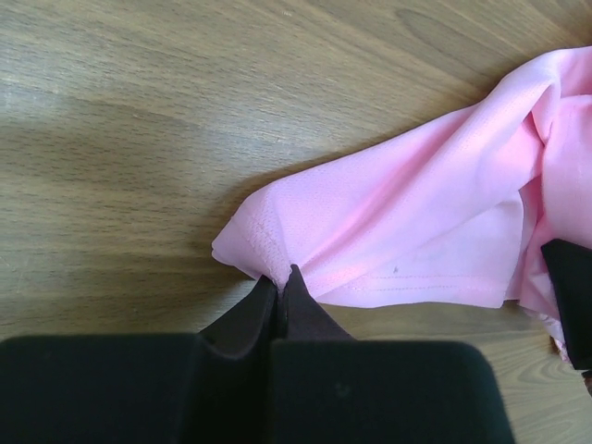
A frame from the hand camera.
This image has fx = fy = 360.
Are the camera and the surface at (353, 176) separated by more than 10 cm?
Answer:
Yes
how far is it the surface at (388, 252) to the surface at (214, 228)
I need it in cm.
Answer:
8.3 cm
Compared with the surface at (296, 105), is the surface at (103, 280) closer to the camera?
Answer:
Yes
